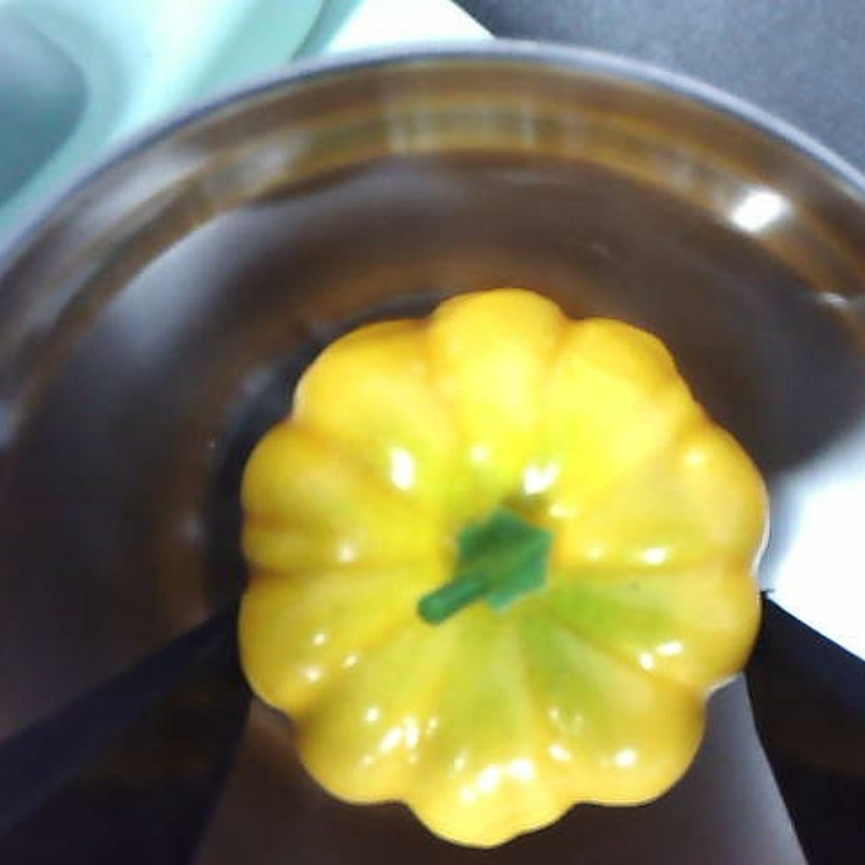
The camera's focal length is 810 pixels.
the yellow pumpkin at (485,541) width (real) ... 6.4cm.
